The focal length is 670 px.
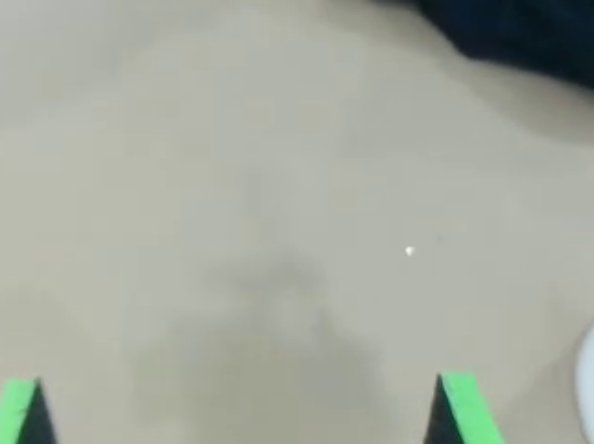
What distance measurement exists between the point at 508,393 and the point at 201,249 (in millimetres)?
249

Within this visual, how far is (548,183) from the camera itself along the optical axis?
19.44 inches

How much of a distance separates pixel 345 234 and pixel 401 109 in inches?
4.11

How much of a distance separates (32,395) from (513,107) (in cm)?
45.6

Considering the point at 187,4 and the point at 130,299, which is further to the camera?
the point at 187,4

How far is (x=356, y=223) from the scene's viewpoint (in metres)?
0.482

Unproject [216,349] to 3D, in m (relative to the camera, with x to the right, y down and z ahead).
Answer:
(-0.057, 0.090, 0.465)

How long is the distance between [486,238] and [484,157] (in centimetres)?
6.2

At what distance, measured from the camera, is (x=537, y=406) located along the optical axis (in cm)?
47.0

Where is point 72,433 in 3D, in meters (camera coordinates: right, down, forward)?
(-0.162, 0.153, 0.451)

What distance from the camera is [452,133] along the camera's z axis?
1.624 ft

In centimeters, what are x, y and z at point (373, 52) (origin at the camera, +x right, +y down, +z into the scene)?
(5.8, -13.0, 50.1)

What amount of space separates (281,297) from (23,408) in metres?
0.357

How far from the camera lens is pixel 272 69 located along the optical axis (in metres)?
0.495

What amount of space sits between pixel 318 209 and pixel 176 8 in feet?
0.629

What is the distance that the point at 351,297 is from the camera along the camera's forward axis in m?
0.475

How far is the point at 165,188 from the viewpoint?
0.479 m

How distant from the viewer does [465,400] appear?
0.123 m

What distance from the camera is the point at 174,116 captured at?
48.6 centimetres

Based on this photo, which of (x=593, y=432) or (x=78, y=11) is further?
(x=78, y=11)
